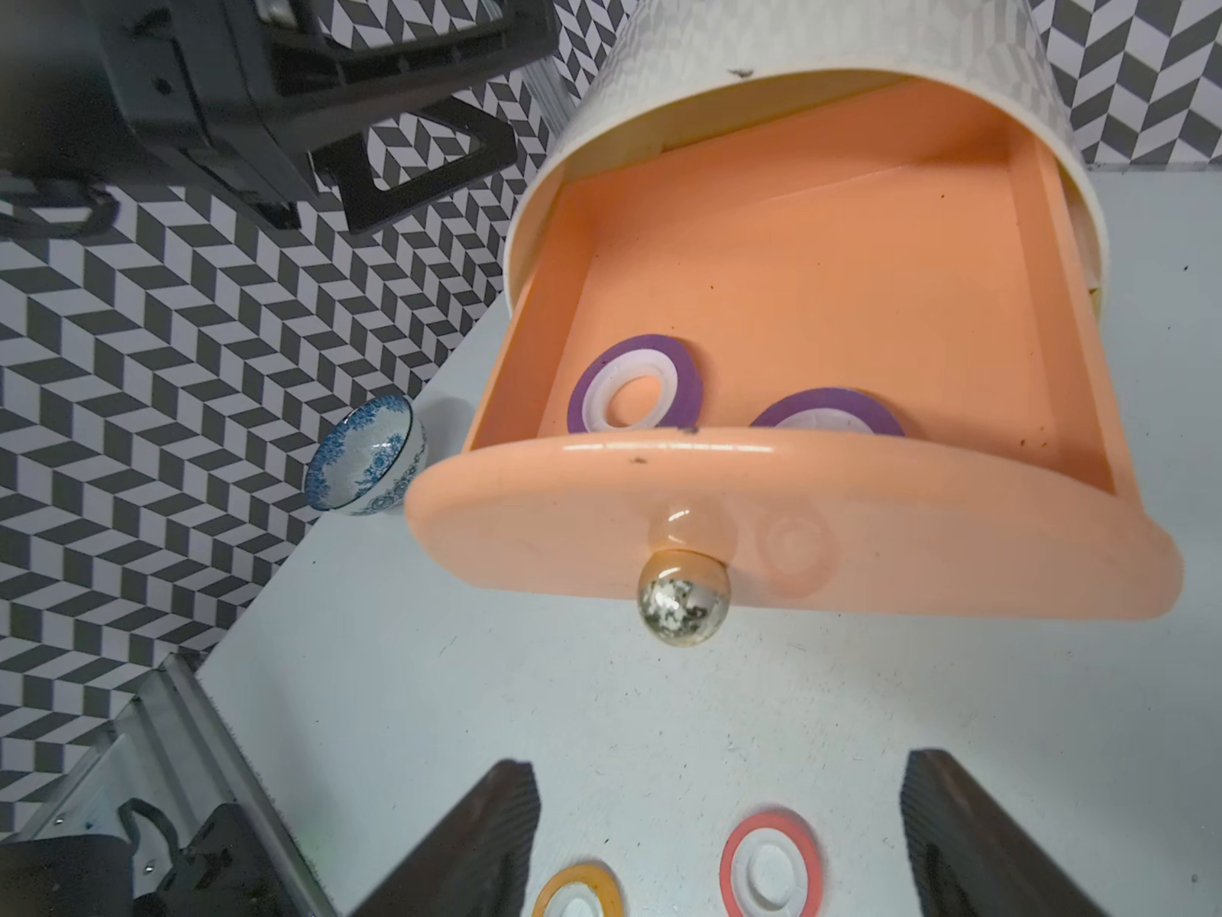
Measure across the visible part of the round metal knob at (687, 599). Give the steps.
Physical size ≈ 2.1 cm
Edge pixels: (637, 589), (728, 607)
Size in the image = √((728 - 637)² + (607 - 589)²) = 93 px
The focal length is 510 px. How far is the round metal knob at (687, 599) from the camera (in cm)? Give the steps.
Distance = focal length · physical size / size in the image = 510 · 2.1 / 93 = 11.5 cm
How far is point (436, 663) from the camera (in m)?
0.388
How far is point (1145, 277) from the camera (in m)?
0.357
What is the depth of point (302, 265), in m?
0.528
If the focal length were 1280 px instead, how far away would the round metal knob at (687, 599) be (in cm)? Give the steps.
Distance = focal length · physical size / size in the image = 1280 · 2.1 / 93 = 28.9 cm
